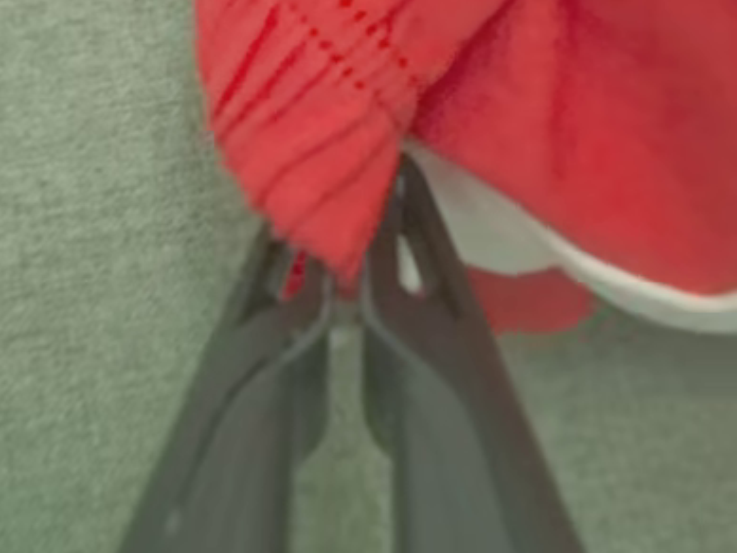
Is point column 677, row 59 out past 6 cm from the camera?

yes

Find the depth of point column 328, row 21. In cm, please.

It's roughly 9.6 cm from the lens.

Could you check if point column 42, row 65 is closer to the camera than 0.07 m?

no

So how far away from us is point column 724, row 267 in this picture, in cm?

Around 12.4 cm.

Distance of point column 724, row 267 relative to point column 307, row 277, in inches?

Approximately 2.5 in.

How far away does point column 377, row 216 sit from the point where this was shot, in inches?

Point column 377, row 216 sits about 3.8 in away.

